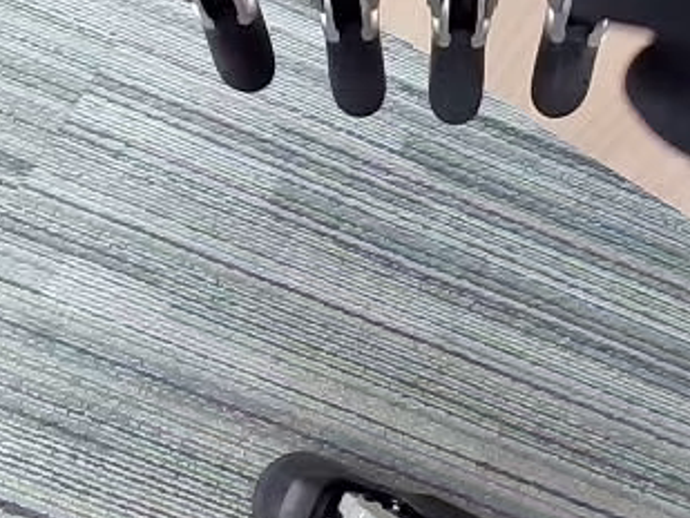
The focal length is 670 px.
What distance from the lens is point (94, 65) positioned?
0.526 metres

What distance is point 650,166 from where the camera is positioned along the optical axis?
17.11 inches

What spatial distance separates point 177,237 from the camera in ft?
1.600

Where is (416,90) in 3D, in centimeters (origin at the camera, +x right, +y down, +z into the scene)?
(5.8, -13.7, 53.7)

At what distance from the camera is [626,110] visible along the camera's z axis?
403 millimetres

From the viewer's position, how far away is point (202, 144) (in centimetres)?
51.1

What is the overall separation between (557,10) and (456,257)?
1.216 feet

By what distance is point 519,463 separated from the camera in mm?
448

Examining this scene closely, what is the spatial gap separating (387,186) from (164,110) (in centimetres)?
17.4

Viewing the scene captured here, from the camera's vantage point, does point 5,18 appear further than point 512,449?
Yes

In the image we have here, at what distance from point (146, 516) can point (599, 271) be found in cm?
34.8

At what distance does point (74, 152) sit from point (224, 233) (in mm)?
120

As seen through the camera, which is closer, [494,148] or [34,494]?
[34,494]

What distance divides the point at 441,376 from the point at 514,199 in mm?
149

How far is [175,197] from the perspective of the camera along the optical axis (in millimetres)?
497

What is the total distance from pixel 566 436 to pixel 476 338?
0.296ft

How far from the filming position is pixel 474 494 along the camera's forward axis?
1.449 ft

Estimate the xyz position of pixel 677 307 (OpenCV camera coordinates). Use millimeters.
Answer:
(253, 36, 488)

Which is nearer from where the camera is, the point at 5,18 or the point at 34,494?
the point at 34,494

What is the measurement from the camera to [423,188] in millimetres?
509

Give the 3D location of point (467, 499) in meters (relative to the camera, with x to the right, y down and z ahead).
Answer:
(0.081, 0.156, 0.441)
